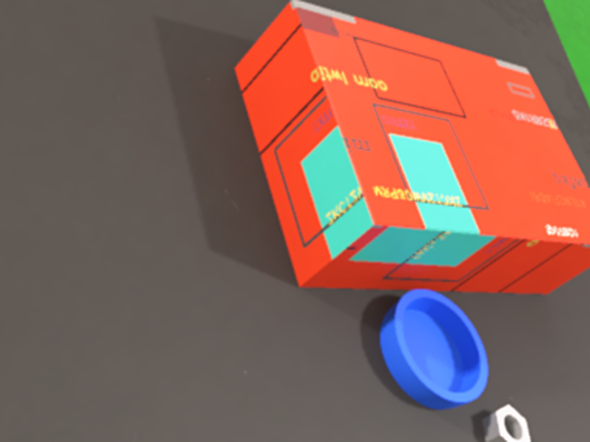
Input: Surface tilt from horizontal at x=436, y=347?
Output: 0 deg
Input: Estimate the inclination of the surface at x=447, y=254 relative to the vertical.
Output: 0 deg
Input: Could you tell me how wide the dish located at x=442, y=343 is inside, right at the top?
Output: 5 cm
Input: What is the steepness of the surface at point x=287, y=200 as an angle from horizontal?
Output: 90 deg
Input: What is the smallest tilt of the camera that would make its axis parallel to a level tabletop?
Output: 41 deg
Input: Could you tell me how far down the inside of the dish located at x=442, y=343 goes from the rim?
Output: 1 cm
